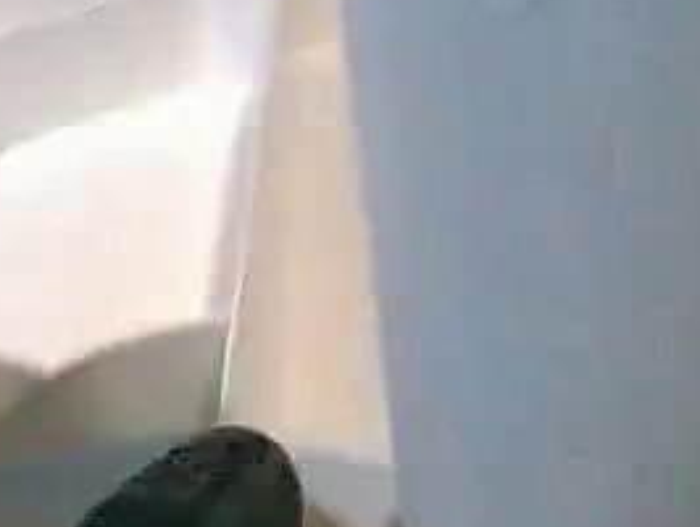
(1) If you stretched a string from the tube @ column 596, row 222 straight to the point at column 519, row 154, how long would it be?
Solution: About 7 millimetres apart.
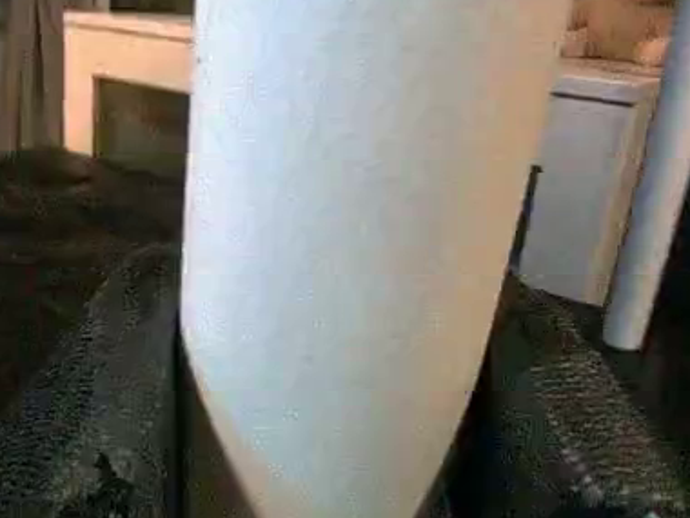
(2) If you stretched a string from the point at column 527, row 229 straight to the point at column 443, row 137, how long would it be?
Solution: About 605 millimetres apart.
